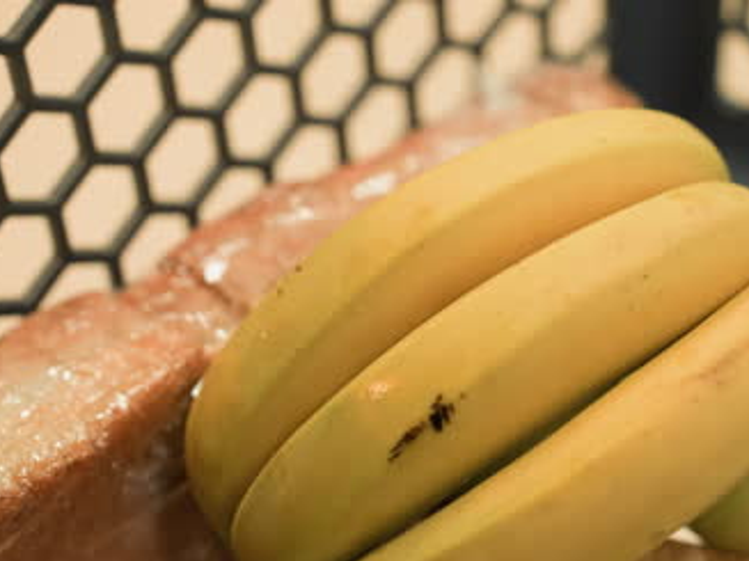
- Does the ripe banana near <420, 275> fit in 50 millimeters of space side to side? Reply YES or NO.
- YES
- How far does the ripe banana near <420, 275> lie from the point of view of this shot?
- approx. 51.1 centimeters
